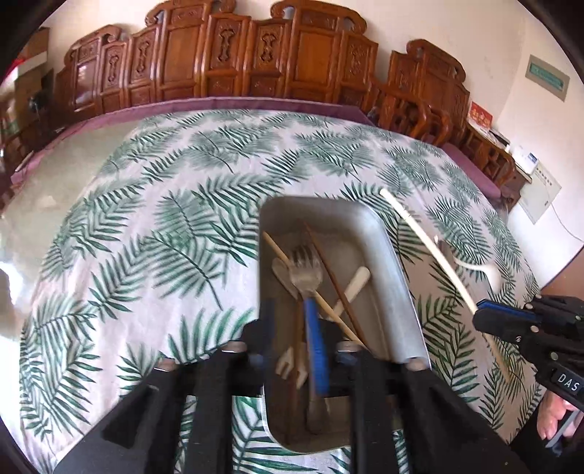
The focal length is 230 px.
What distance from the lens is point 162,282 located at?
19.3 centimetres

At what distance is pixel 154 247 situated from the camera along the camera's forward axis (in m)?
0.216

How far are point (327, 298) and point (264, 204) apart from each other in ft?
0.348

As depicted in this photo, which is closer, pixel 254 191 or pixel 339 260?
pixel 339 260

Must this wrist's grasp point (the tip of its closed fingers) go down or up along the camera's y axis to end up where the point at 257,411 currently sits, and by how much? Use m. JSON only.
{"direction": "down", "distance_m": 0.092}

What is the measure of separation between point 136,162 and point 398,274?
0.433 m

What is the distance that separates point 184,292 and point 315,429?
0.548ft

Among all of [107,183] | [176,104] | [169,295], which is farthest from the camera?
[176,104]

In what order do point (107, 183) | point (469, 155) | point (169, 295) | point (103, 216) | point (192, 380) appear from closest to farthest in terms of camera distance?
point (192, 380)
point (169, 295)
point (103, 216)
point (107, 183)
point (469, 155)

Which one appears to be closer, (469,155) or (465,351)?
(465,351)

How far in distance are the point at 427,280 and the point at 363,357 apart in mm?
224

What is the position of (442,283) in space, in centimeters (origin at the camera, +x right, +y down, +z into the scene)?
(19.8, 4.7, 24.5)

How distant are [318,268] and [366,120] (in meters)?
1.026

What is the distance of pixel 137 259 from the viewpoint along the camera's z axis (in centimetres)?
20.2

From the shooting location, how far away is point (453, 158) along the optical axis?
0.872 meters

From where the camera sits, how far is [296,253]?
0.230 metres

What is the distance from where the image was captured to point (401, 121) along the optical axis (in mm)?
758

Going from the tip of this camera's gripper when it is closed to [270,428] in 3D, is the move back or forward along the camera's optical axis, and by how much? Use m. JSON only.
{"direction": "back", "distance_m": 0.034}

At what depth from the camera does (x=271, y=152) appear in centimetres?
36.6

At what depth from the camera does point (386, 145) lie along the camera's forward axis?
0.494m

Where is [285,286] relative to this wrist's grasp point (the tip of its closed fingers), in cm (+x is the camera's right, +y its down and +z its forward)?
(-0.5, 0.0, 7.5)

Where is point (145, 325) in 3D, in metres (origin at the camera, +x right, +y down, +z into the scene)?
(-0.132, 0.070, 0.164)

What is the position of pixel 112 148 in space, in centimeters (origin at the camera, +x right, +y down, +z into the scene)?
(-39.5, -22.0, 33.8)

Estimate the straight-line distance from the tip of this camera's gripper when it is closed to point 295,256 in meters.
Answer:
0.100

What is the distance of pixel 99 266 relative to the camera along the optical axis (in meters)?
0.185

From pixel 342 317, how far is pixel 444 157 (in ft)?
2.271

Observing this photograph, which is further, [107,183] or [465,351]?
[107,183]
